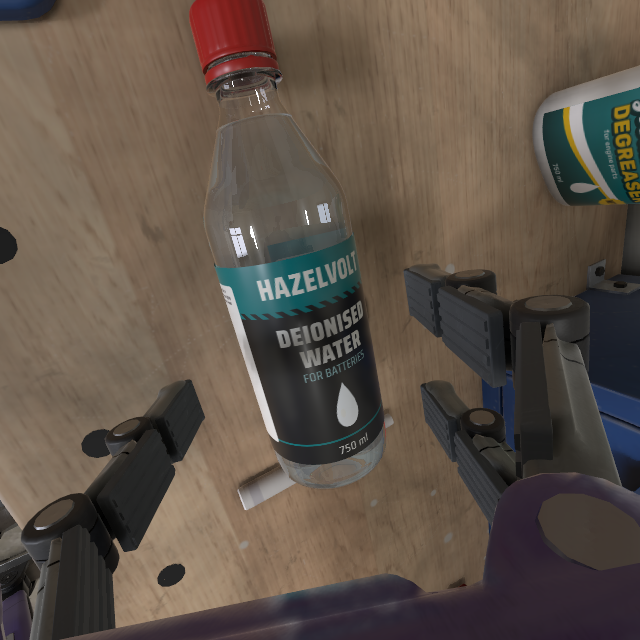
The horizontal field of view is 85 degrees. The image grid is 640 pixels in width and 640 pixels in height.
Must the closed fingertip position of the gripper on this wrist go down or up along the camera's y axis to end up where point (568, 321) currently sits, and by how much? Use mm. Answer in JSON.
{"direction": "up", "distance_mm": 28}

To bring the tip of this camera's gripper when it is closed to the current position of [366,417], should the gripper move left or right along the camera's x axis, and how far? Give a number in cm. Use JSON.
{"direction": "right", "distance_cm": 3.2}

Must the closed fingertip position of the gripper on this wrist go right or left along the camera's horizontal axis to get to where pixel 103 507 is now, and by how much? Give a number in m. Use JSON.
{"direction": "left", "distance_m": 0.052}

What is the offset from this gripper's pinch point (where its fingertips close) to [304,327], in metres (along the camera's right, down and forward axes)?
(-0.002, -0.024, 0.023)

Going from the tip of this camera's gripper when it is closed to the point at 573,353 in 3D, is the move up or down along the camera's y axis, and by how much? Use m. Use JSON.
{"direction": "up", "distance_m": 0.022}

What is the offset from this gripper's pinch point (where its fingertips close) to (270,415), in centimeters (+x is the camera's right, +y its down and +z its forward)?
(-2.2, 2.6, 5.4)

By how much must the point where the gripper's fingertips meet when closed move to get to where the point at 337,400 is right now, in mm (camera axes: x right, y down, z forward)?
(15, 15, 41)

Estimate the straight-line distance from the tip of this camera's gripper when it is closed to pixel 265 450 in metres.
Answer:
0.14

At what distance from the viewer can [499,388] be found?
0.34 metres

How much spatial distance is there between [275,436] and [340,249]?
0.12 metres

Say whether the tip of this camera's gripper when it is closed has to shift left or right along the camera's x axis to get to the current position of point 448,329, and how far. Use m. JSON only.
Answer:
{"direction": "right", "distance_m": 0.045}

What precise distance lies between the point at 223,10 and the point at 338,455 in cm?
21.3

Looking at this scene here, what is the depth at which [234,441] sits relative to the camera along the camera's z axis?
24.9cm

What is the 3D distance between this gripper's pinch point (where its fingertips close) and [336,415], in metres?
0.05

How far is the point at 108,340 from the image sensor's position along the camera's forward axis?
0.20 metres

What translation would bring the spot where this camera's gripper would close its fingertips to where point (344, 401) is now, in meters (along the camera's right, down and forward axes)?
(0.019, 0.016, 0.043)

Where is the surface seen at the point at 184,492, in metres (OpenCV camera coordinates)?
(-0.093, 0.119, 0.241)

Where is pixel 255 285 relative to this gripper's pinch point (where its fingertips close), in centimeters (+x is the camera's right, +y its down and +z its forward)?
(-2.4, -4.4, 1.7)

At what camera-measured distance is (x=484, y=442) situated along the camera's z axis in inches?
4.60

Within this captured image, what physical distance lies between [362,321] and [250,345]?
2.38 inches
